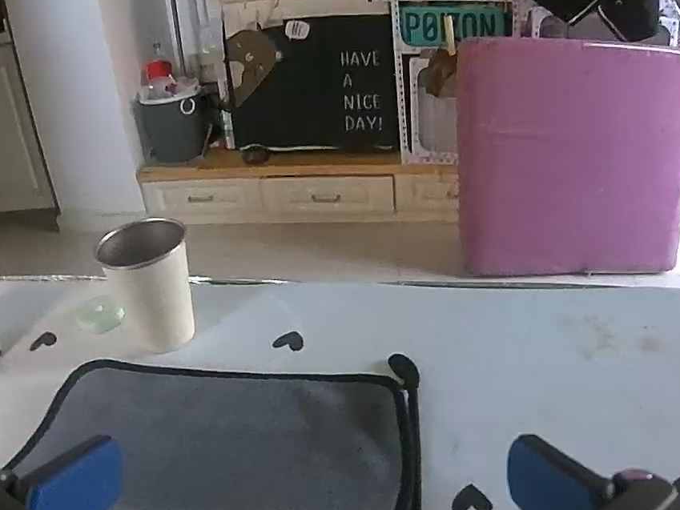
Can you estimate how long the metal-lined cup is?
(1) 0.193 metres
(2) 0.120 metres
2
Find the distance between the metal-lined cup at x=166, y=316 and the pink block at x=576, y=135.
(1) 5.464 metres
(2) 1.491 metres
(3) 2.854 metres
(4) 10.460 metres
2
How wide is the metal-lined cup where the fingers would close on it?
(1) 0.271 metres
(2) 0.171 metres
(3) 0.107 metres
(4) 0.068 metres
4
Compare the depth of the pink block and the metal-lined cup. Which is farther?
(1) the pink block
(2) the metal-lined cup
1
